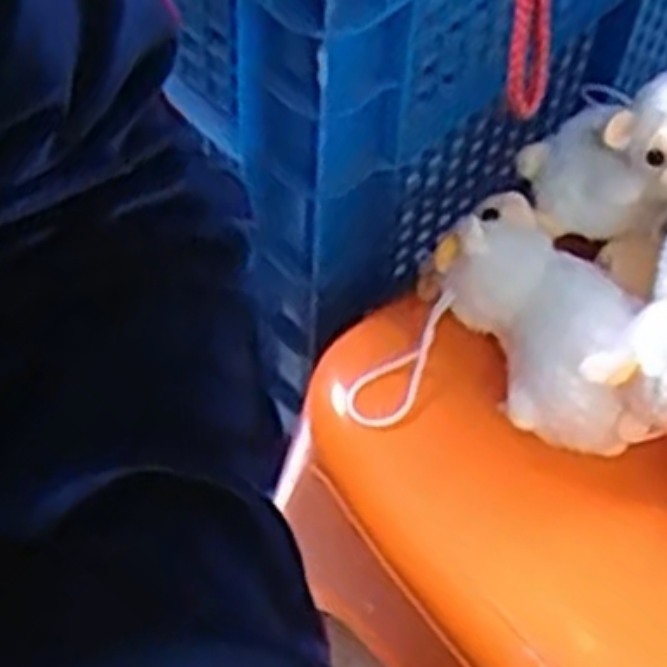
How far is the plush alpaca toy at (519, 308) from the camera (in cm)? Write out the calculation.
Edge pixels: (470, 213), (634, 444)
Real span ~ 13.4 cm
Span in pixels = sqrt((634 - 470)**2 + (444 - 213)**2) = 283 px
Focal length ~ 1260 px
Depth = focal length * real span / span in pixels = 1260 * 13.4 / 283 = 59.7 cm
